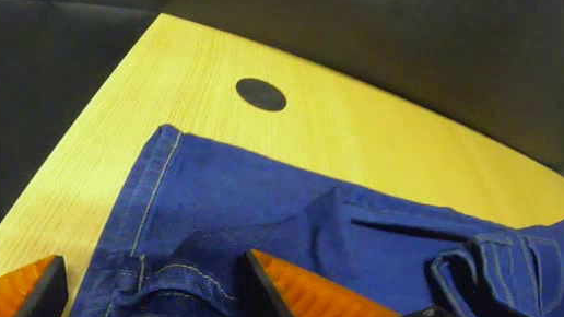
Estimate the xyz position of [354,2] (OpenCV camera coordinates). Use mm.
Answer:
(107, -213, 401)

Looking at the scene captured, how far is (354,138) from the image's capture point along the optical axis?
1.226 ft

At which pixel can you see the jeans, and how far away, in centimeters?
(214, 241), 17.9 centimeters

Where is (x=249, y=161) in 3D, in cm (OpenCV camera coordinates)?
(-2.3, 0.2, 25.0)

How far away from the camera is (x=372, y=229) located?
10.02 inches

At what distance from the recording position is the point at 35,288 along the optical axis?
9.7cm

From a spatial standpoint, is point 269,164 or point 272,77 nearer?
point 269,164

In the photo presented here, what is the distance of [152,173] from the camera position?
211mm

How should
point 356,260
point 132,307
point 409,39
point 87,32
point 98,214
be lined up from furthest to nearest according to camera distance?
point 409,39 → point 87,32 → point 356,260 → point 98,214 → point 132,307

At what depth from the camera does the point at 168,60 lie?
331 mm

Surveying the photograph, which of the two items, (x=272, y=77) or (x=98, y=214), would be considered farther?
(x=272, y=77)

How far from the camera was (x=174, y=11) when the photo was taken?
0.40 metres

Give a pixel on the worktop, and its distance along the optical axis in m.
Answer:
[332, 136], 0.356 m

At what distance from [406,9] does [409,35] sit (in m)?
0.04

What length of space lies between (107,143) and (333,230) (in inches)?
6.57

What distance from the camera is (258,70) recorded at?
1.286ft

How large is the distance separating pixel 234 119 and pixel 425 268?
219 mm

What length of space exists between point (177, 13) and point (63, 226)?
0.36 m

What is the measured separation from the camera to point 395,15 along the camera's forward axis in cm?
41.5
